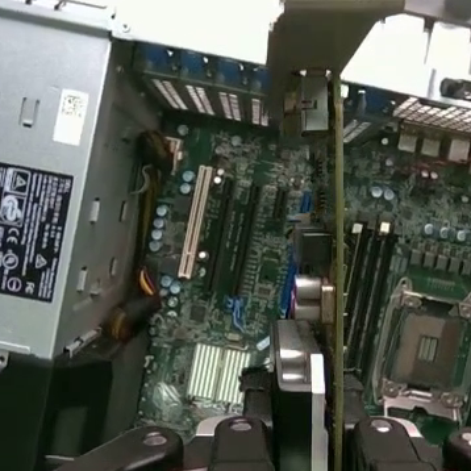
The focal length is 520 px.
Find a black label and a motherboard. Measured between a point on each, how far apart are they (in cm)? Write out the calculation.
Black label: at (16, 204), depth ≈ 25.5 cm
Motherboard: at (444, 209), depth ≈ 40.7 cm
Difference across the image ≈ 26.3 cm
Depth difference = 40.7 - 25.5 = 15.2 cm
Straight-line distance = sqrt(difference across the image^2 + depth difference^2) = sqrt(26.3^2 + 15.2^2) = 30.4 cm
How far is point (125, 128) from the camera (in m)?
0.31
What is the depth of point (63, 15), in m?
0.25
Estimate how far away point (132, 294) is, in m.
0.41
